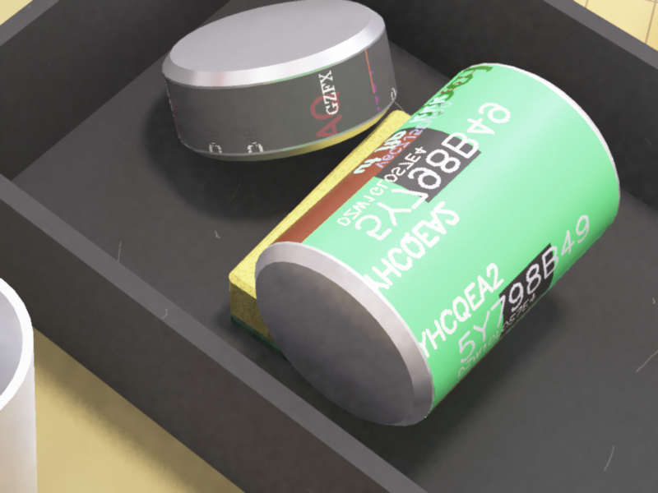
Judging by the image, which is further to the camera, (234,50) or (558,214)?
(234,50)

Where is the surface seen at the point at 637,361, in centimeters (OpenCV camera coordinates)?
(11.2, 4.2, 66.0)

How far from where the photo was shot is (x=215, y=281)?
67.6cm

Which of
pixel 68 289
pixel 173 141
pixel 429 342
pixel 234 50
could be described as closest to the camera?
pixel 429 342

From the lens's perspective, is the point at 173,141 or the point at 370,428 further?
the point at 173,141

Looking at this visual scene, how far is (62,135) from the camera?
713mm

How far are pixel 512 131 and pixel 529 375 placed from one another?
10.9cm

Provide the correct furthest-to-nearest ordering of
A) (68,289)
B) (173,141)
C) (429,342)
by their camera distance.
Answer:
(173,141) > (68,289) > (429,342)

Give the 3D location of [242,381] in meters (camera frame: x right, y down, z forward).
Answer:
(-0.027, 0.042, 0.568)

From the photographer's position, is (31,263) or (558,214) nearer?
(558,214)

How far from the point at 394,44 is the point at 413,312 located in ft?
0.724

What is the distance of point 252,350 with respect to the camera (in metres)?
0.659

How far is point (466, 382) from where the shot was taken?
2.142 ft

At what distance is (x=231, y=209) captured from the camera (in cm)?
69.5

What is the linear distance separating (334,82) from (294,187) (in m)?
0.065

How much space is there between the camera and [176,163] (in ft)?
2.323

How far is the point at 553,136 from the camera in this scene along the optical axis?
0.589 m

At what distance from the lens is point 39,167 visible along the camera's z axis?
0.705 meters

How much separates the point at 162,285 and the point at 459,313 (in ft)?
0.501

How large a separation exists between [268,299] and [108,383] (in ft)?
0.299

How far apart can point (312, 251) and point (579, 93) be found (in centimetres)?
17.2

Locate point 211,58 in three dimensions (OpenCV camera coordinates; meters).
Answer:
(-0.043, -0.069, 0.667)

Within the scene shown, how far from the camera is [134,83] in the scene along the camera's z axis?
28.78 inches
